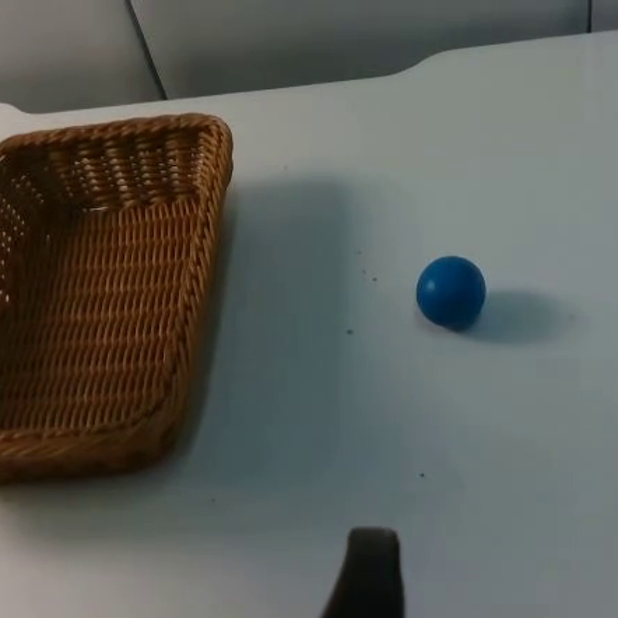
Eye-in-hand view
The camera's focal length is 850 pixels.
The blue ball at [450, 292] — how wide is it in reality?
Somewhere near 0.041 metres.
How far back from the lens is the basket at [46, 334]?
I'd estimate 0.585 metres.
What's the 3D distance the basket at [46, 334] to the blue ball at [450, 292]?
Best guess: 0.277 metres.
